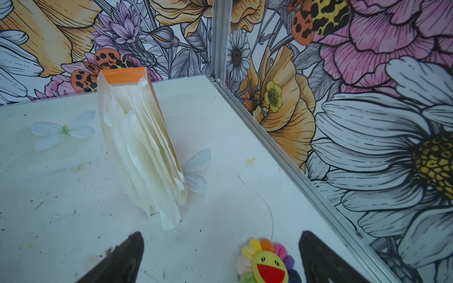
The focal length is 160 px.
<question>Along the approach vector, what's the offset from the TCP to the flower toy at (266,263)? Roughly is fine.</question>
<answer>Along the gripper's pointing direction, the flower toy at (266,263) lies ahead of the fingertips by 44 millimetres.</answer>
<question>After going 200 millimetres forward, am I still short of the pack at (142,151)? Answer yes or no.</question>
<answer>No.</answer>
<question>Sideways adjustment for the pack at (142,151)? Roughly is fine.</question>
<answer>Measured sideways from the fingers, the position of the pack at (142,151) is 84 millimetres to the left.</answer>
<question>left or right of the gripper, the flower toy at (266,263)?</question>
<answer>The flower toy at (266,263) is positioned to the gripper's right.</answer>
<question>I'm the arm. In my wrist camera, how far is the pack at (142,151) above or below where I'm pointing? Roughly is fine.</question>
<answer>In the end effector frame, the vertical misalignment between the approach axis and the pack at (142,151) is 8 millimetres up.</answer>
